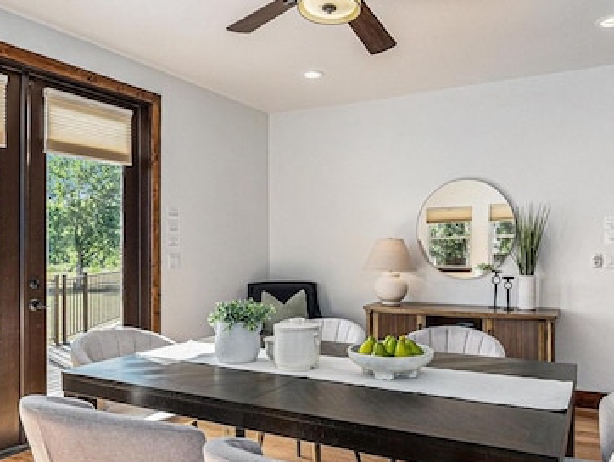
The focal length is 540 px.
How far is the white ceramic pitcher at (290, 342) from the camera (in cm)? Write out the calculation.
Endpoints: (293, 318), (293, 372)
Actual size ≈ 20.2 cm
Size in the image = 372 − 318 = 54 px
Depth = focal length × actual size ÷ size in the image = 540 × 20.2 ÷ 54 = 202.0 cm
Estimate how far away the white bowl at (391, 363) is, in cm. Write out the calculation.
Endpoints: (348, 356), (434, 354)
Actual size ≈ 29.1 cm
Size in the image = √((434 − 348)² + (356 − 354)²) = 86 px
Depth = focal length × actual size ÷ size in the image = 540 × 29.1 ÷ 86 = 182.7 cm
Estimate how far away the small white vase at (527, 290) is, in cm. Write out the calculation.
Endpoints: (527, 274), (527, 311)
Actual size ≈ 26.2 cm
Size in the image = 311 − 274 = 37 px
Depth = focal length × actual size ÷ size in the image = 540 × 26.2 ÷ 37 = 382.4 cm
